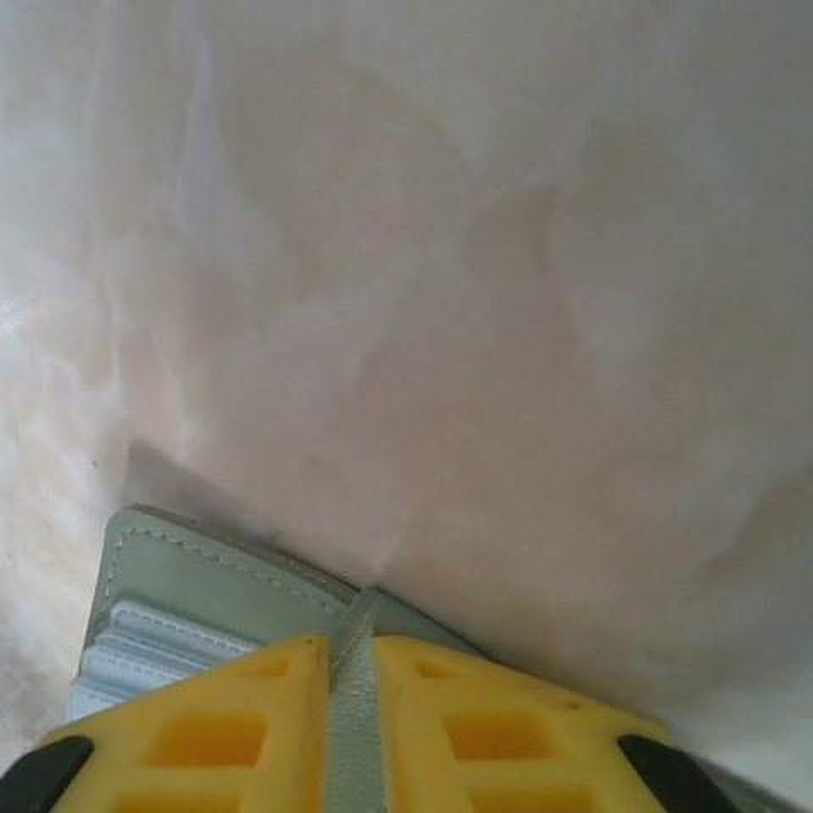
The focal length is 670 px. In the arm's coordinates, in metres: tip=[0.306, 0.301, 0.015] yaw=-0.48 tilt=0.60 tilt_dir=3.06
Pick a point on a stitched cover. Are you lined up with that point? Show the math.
Stitched cover: at (192, 568)
Spot straight below the gripper: (357, 665)
Offset right in the image ≈ -0.029 m
Offset up in the image ≈ 0.003 m
Image right, in the arm's axes = (cos(yaw), sin(yaw)) = (cos(-0.48), sin(-0.48)) = (0.887, -0.462)
Image up, in the arm's axes = (-sin(yaw), cos(yaw)) = (0.462, 0.887)
Move = offset right × image right + offset up × image up = -0.029 × (0.887, -0.462) + 0.003 × (0.462, 0.887) = (-0.024, 0.016) m
New position = tip + move = (0.306, 0.301) + (-0.024, 0.016) = (0.282, 0.317) m
Distance to move = √((-0.024)² + 0.016²) = 0.029 m
Lined up (within 0.02 m)? 0.029 ≥ 0.02, so no
